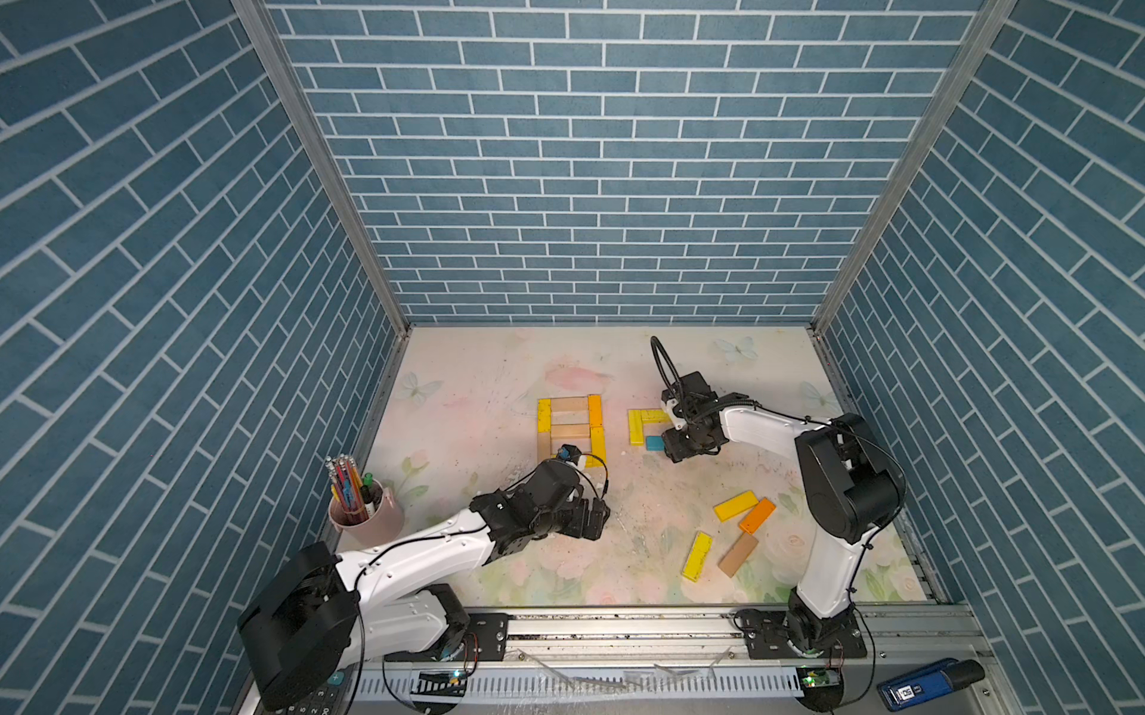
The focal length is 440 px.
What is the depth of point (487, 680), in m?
0.718
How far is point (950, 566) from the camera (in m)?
0.832
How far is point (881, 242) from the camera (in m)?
1.023
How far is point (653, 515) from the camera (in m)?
0.896
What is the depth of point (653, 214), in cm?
100.6
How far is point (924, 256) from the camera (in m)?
0.885
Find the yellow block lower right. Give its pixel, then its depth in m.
(693, 562), 0.827 m
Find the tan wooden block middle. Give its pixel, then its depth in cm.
(545, 442), 98.9 cm
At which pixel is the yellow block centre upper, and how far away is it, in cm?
(598, 439), 99.4 cm
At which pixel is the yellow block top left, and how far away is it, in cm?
(544, 406), 104.4 cm
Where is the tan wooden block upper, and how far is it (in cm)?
(559, 404), 105.6 cm
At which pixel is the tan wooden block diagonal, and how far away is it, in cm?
(557, 429), 101.1 cm
